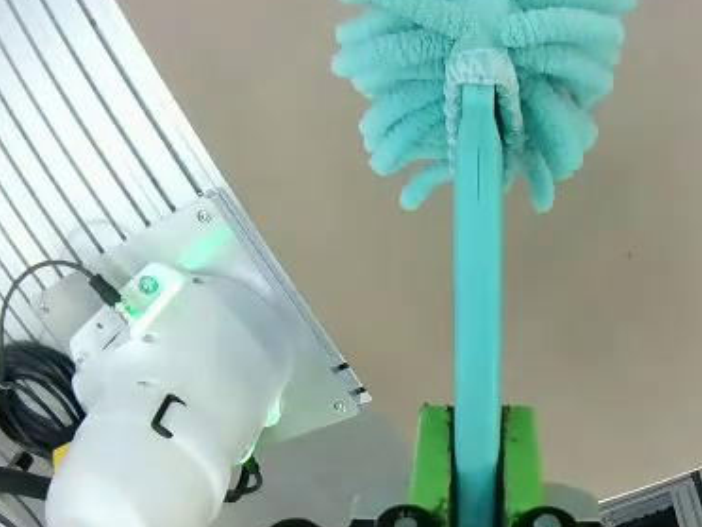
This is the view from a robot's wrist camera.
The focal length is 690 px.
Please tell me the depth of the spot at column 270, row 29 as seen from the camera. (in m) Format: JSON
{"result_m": 0.331}
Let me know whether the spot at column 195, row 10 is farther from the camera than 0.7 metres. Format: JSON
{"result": false}
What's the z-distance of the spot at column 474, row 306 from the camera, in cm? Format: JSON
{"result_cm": 12.6}
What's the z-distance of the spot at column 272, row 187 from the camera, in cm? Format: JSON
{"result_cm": 37.4}
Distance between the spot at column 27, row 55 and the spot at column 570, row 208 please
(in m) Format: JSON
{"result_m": 0.440}
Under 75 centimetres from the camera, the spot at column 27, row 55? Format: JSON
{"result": true}
